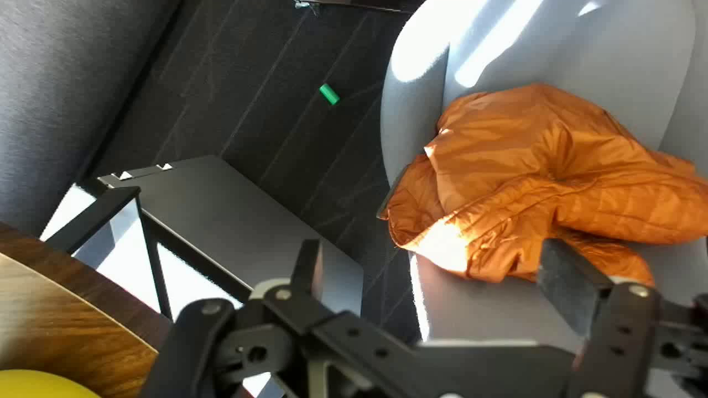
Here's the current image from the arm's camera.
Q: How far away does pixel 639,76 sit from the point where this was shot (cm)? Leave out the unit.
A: 52.4
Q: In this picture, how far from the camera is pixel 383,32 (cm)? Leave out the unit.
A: 113.4
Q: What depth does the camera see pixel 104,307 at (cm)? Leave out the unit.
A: 21.4
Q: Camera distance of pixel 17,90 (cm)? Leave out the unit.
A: 85.3
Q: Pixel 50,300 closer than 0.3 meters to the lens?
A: Yes
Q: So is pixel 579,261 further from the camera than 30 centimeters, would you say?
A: No
